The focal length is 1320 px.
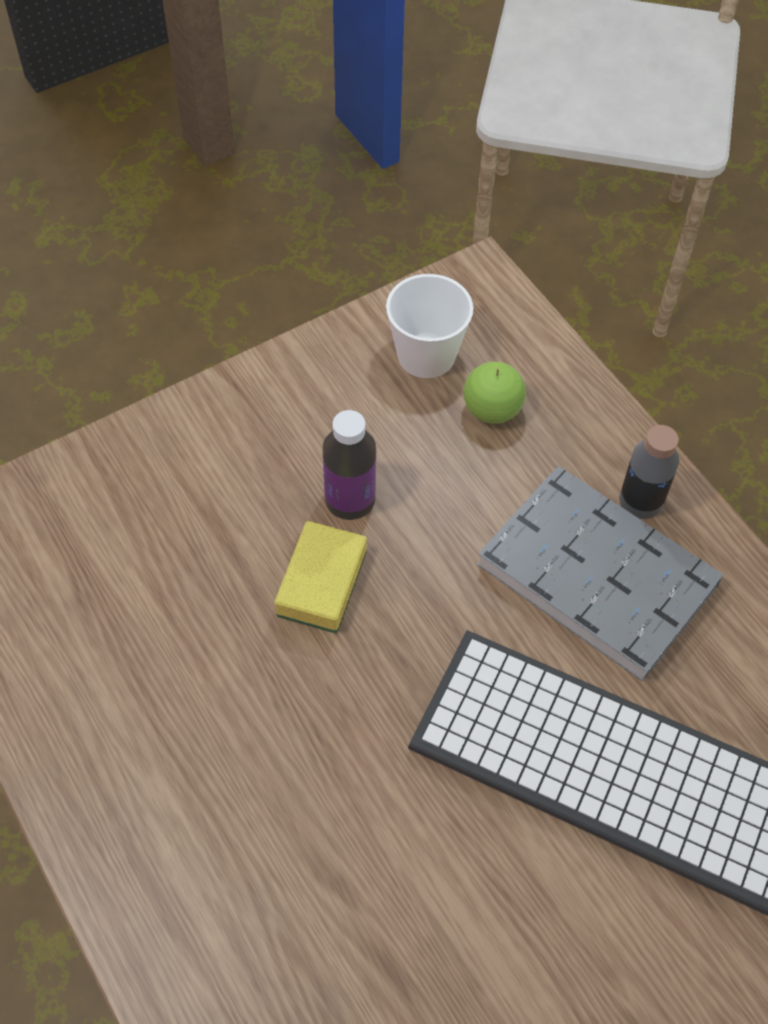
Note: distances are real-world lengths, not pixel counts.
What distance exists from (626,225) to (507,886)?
195.0 centimetres

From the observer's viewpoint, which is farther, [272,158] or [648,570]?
[272,158]

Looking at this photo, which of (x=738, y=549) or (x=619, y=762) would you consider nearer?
(x=619, y=762)

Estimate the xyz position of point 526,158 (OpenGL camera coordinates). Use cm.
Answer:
(31.4, 77.9, -290.6)

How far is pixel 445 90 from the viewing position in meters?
3.017

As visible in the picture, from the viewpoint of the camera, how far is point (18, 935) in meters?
2.016

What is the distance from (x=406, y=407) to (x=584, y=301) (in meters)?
1.378

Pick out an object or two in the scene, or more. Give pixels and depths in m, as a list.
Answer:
- keyboard [603, 766]: 1.184 m
- book [600, 571]: 1.282 m

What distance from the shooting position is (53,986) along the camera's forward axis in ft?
6.489

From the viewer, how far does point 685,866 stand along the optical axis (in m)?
1.140

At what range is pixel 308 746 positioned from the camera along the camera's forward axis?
1.208 meters

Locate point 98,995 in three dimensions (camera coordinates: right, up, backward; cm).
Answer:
(-42.7, -72.3, -197.2)

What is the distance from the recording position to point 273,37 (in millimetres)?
3104

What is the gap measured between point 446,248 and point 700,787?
178.5cm

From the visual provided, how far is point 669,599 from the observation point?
1267 millimetres

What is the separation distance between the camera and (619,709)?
3.989 feet

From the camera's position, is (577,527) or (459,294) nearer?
(577,527)

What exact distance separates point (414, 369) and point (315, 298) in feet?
4.303
